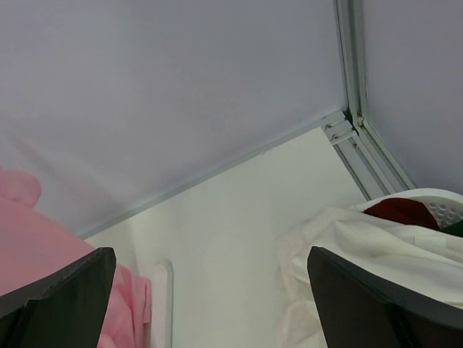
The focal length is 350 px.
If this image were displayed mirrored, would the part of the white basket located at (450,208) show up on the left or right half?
left
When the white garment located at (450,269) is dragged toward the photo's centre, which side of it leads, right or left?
left
